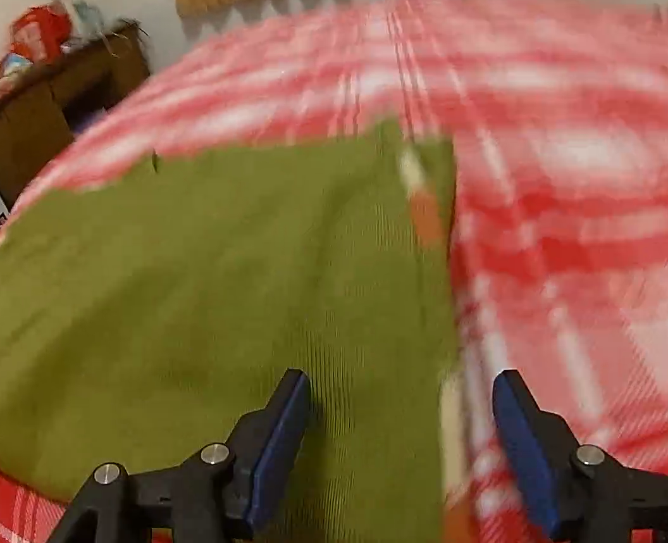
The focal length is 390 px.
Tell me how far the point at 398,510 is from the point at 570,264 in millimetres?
138

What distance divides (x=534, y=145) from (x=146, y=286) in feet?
0.887

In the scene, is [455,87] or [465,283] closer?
[465,283]

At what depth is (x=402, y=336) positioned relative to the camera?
0.457 ft

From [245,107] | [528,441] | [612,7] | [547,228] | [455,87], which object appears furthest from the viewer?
[612,7]

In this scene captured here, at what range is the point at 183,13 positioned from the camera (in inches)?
65.61

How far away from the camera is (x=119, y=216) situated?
0.270m

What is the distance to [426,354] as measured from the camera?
132mm

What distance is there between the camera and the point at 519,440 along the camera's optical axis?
0.086 meters

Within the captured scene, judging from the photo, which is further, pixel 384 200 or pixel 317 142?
pixel 317 142

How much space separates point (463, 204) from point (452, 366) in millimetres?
109

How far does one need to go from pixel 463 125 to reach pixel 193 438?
0.917 ft

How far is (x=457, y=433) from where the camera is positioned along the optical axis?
0.114 metres

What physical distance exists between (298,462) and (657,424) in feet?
0.433

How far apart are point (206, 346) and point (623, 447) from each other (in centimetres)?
16.9

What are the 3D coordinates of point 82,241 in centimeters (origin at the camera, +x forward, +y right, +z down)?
(25.8, -19.9, -2.3)

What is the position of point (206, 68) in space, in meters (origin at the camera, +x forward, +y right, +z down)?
(0.683, -0.274, -0.406)

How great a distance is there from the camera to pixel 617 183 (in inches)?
7.84

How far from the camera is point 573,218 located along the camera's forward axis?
18.5 centimetres

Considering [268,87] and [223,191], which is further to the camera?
[268,87]

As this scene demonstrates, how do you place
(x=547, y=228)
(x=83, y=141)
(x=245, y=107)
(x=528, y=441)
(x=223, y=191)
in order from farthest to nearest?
(x=83, y=141) → (x=245, y=107) → (x=223, y=191) → (x=547, y=228) → (x=528, y=441)

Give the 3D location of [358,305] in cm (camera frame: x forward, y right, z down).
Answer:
(15.3, 1.0, 1.4)

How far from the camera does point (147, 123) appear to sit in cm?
47.1
